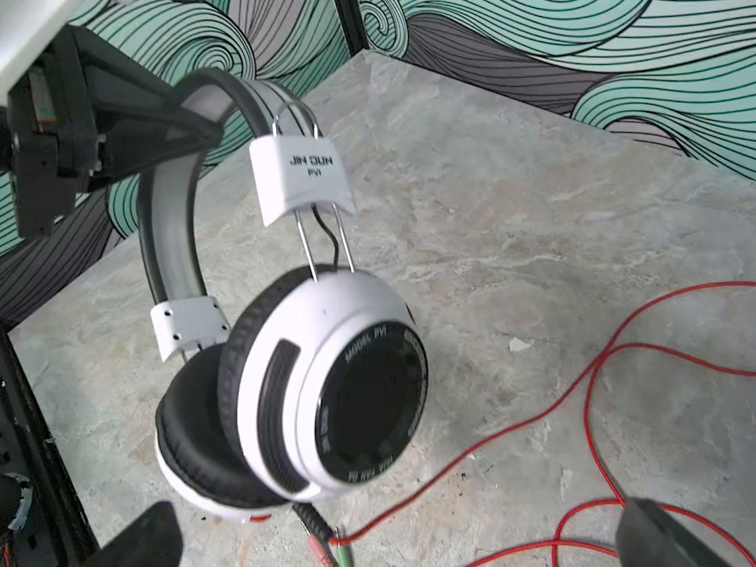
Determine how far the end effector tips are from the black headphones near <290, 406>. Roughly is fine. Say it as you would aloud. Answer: nine centimetres
